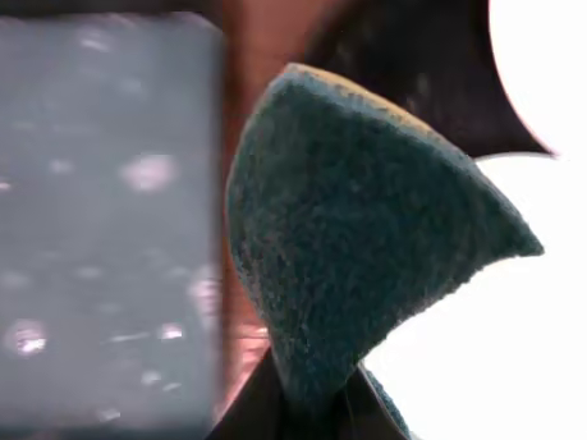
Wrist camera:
Where along the depth axis is point (453, 68), counting from the camera?

23.4 centimetres

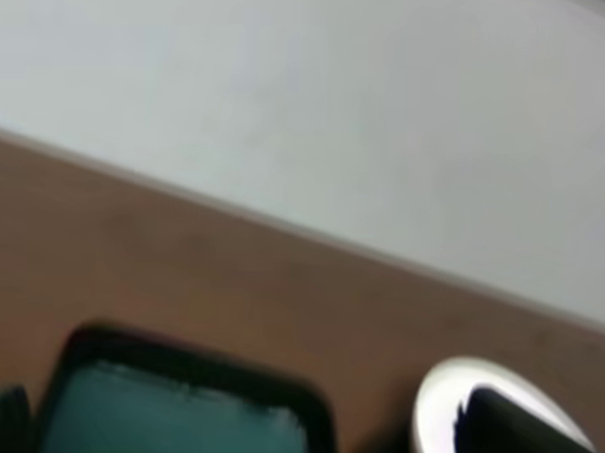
Where along the depth axis is point (465, 170), counting from the camera?

66.8 centimetres

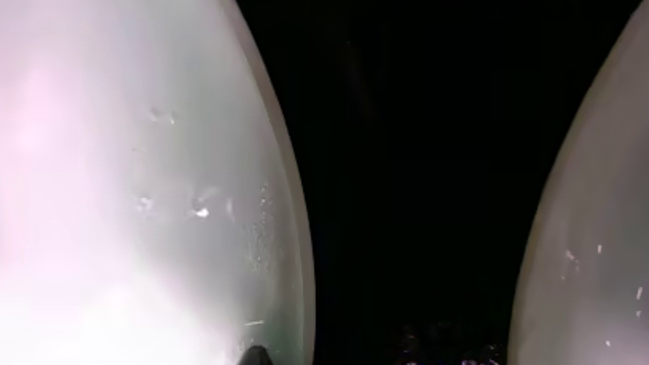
Where along the depth axis is point (641, 359), counting from the camera?

8.7 centimetres

